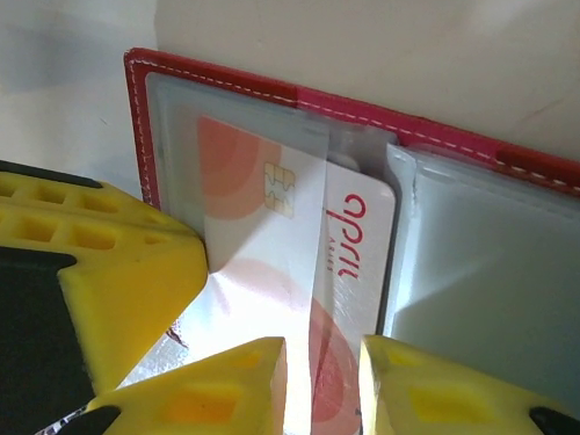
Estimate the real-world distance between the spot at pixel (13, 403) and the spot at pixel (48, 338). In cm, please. 1.8
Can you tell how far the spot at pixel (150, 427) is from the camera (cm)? 6.1
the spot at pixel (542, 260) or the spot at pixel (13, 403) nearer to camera spot at pixel (542, 260)
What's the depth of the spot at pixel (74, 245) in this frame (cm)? 10.9
